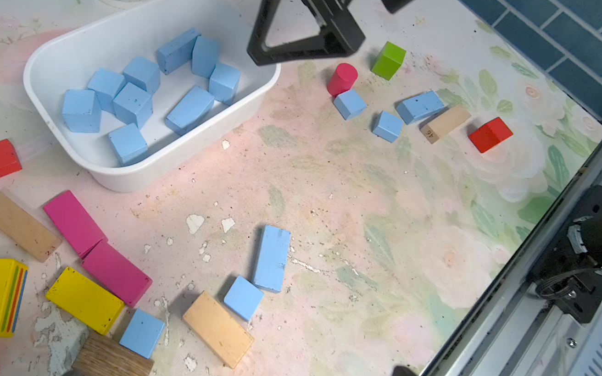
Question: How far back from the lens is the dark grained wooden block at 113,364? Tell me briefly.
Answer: The depth of the dark grained wooden block at 113,364 is 8.7 in.

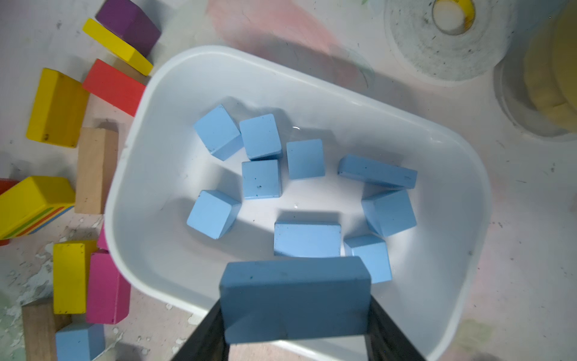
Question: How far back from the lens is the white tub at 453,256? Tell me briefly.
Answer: The depth of the white tub at 453,256 is 5.8 in.

